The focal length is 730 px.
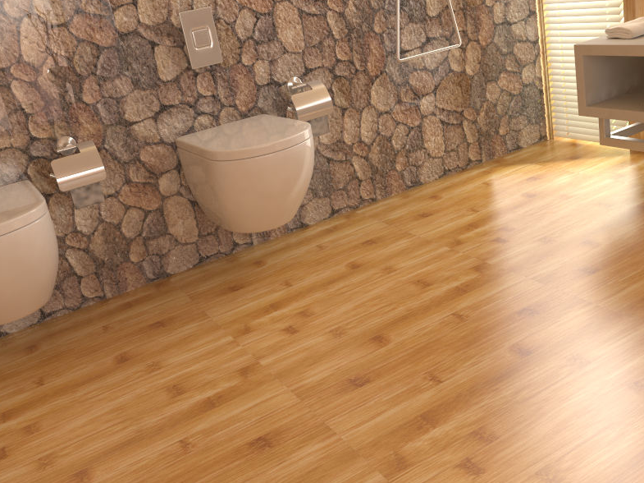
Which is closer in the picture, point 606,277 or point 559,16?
point 606,277

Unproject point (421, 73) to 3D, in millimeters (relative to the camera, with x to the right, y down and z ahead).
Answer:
(426, -720, 3092)

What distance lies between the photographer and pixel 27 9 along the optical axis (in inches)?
91.3

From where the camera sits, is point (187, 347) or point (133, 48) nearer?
point (187, 347)

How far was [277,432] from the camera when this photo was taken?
173cm

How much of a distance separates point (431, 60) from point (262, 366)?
168 centimetres

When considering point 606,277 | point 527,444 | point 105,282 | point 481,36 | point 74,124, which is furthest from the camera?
point 481,36

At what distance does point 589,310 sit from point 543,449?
60cm

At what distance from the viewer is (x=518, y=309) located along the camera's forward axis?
2056 mm

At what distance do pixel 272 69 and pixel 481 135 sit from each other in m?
1.10

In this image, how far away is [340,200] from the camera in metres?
3.05

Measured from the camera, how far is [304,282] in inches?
98.5

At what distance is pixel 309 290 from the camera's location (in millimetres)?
2437

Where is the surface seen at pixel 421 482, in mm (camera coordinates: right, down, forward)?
(200, 484, 1477)

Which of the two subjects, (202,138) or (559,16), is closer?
(202,138)

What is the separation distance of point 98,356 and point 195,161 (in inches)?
28.1

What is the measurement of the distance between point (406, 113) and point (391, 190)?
335mm

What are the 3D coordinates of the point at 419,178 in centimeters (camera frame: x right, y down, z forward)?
(43, -28, 322)

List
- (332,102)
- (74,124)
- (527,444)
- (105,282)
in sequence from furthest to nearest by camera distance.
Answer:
(332,102), (105,282), (74,124), (527,444)

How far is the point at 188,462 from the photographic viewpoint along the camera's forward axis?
5.54ft

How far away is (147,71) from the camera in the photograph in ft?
8.34

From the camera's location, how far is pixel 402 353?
1952 millimetres

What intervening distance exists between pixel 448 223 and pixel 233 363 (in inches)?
43.1
